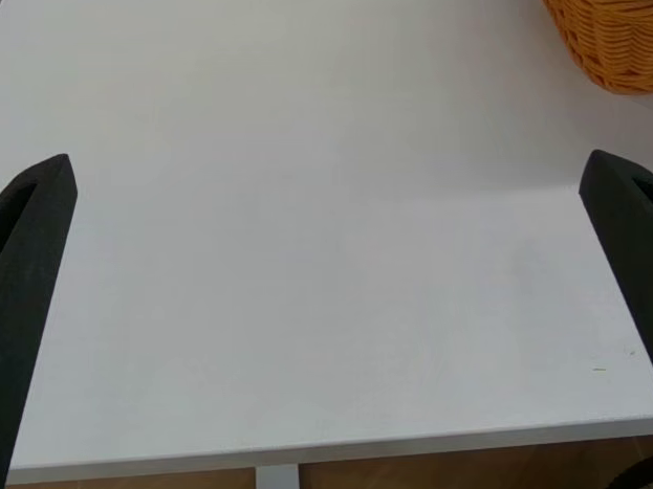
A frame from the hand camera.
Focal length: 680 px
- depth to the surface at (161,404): 299mm.
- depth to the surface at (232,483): 857mm.
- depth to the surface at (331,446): 283mm.
